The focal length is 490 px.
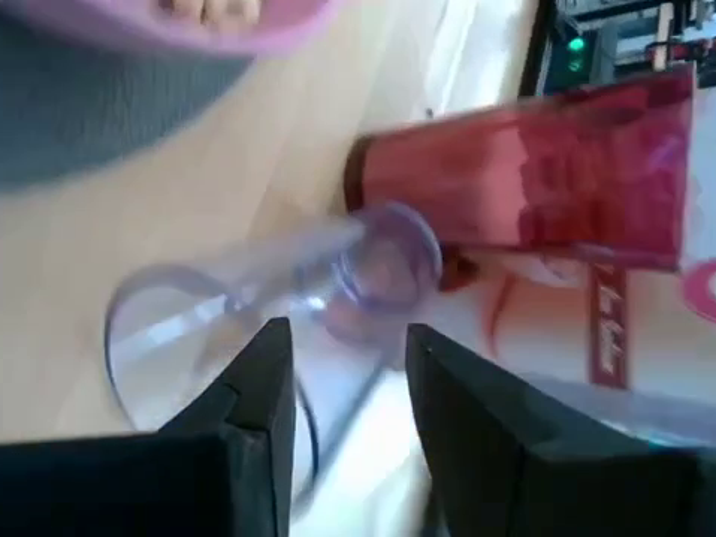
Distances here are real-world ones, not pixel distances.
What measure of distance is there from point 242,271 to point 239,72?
3.20 inches

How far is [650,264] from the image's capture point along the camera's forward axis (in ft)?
0.711

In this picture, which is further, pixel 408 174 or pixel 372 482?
pixel 372 482

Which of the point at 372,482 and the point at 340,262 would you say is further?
the point at 372,482

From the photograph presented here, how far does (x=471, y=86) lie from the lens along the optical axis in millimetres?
416

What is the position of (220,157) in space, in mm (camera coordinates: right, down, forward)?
(-53, -43, 183)

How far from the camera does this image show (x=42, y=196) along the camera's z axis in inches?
5.26

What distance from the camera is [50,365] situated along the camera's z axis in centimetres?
13.2

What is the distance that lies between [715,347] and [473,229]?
124 millimetres

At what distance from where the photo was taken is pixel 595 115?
225 millimetres

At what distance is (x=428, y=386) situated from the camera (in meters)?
0.090

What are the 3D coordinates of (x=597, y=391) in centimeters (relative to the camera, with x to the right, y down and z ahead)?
(12.0, 6.2, 25.7)

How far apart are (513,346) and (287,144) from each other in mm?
170

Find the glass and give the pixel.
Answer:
[254, 313]

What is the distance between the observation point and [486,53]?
1.448ft

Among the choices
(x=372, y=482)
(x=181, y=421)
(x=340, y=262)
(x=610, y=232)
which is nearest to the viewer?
(x=181, y=421)

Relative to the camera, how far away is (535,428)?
2.64 inches

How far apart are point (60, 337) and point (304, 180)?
12.9 centimetres
